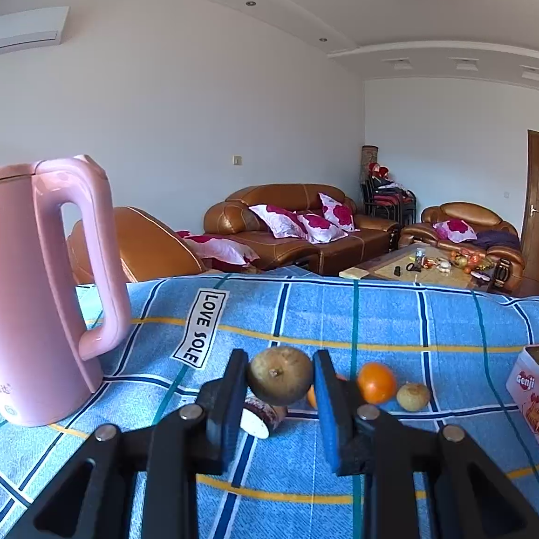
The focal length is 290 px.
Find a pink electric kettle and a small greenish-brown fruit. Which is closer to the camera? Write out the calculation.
Pink electric kettle: pixel (56, 366), depth: about 17.9 cm
Small greenish-brown fruit: pixel (281, 372), depth: about 10.6 cm
Comparison: 10.6 < 17.9
Closer: small greenish-brown fruit
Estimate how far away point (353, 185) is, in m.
3.98
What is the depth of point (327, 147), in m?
3.37
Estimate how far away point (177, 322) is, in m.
0.29
